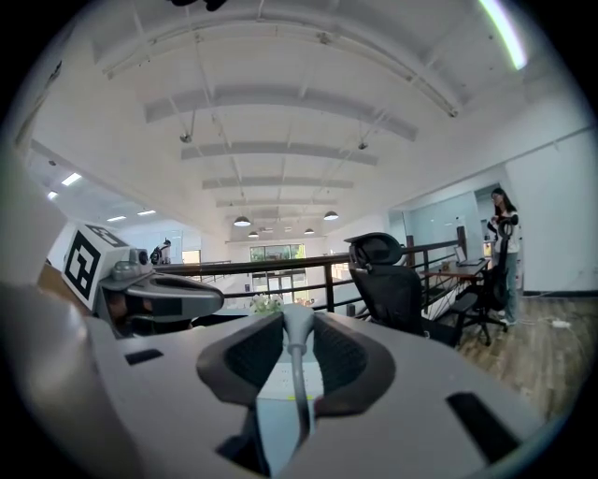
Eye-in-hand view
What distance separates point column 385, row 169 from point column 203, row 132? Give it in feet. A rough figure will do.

16 feet

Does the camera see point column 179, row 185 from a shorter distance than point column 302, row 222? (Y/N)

Y

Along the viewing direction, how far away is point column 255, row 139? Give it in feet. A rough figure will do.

9 feet

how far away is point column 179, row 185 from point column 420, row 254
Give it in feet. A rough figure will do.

25 feet

